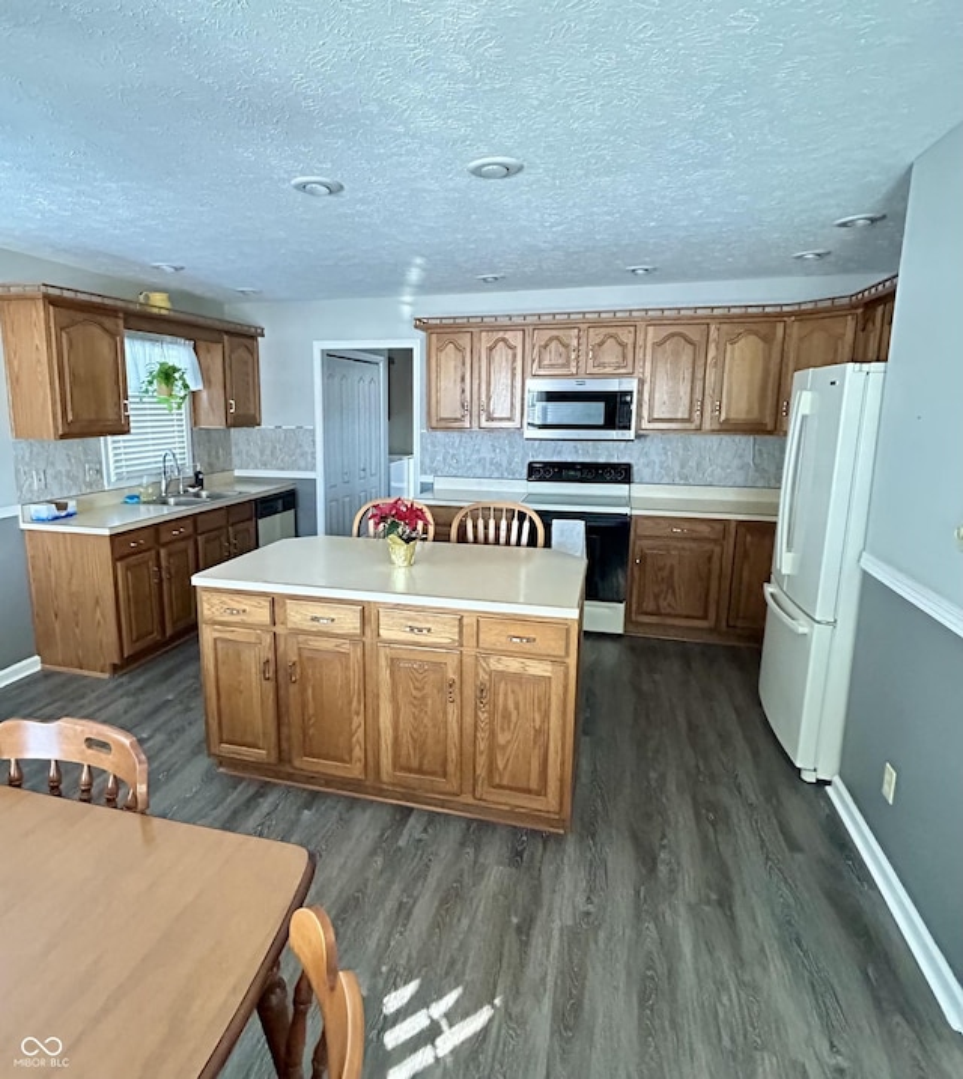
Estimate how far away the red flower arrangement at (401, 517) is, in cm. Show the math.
Opposite edges: (368, 520), (427, 520)
True size ≈ 24.7 cm
Size in pixels = 427 − 368 = 59 px
Focal length ≈ 650 px
Depth = focal length × true size ÷ size in pixels = 650 × 24.7 ÷ 59 = 272.1 cm
